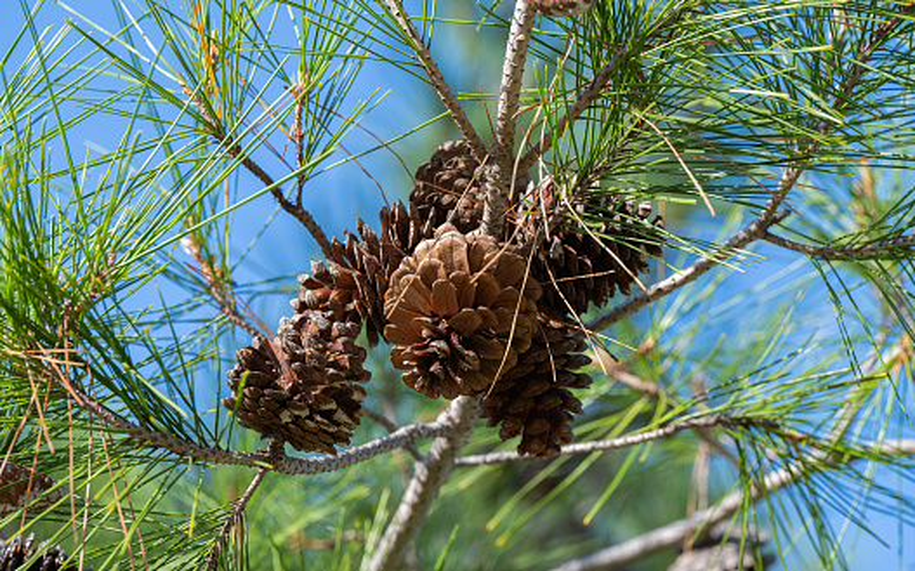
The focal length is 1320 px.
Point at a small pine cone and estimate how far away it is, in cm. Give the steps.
Pixel: (459, 313)
Edge pixels: (426, 394), (490, 238)
Size in pixels = sqrt((490 - 426)**2 + (394 - 238)**2) = 169 px
Real size ~ 6.3 cm
Depth = focal length * real size / size in pixels = 1320 * 6.3 / 169 = 49.2 cm
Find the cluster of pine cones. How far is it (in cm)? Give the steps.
Pixel: (447, 311)
Edge pixels: (224, 401), (658, 238)
Size in pixels = sqrt((658 - 224)**2 + (401 - 238)**2) = 464 px
Real size ~ 18.1 cm
Depth = focal length * real size / size in pixels = 1320 * 18.1 / 464 = 51.5 cm
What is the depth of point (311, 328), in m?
0.522
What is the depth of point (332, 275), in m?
0.527
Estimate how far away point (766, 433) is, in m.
0.637
